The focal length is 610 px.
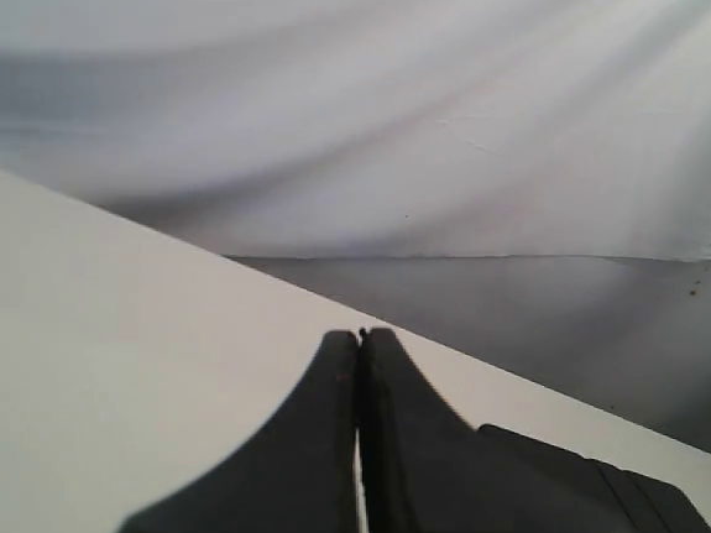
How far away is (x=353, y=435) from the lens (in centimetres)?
8.4

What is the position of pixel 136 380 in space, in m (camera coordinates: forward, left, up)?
(0.466, 0.165, -0.085)

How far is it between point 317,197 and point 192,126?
0.21 metres

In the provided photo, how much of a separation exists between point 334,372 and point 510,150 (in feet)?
2.83

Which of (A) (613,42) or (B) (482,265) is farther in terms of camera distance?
(B) (482,265)

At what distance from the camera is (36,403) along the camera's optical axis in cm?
40.4

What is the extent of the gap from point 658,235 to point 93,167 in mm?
869

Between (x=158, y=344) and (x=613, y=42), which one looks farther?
(x=613, y=42)

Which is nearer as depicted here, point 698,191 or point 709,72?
point 709,72

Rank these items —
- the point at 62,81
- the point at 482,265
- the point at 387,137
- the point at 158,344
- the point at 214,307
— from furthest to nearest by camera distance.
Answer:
the point at 482,265, the point at 387,137, the point at 62,81, the point at 214,307, the point at 158,344

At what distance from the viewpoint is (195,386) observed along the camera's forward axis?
49.1 cm

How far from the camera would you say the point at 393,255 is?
988mm

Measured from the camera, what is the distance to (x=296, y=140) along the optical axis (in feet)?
2.83

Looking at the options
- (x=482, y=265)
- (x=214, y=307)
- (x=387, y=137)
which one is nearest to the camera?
(x=214, y=307)

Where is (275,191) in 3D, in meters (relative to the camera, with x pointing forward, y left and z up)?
(0.906, 0.120, 0.113)

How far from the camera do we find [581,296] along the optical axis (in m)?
1.05

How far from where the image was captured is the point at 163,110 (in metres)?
0.82

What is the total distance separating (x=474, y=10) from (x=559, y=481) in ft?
1.96

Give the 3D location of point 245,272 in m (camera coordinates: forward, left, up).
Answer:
(0.717, 0.130, -0.007)

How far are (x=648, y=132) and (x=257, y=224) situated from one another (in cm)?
60.0

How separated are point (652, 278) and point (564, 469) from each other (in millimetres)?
650

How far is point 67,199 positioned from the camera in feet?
2.24

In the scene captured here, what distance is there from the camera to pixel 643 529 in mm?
475
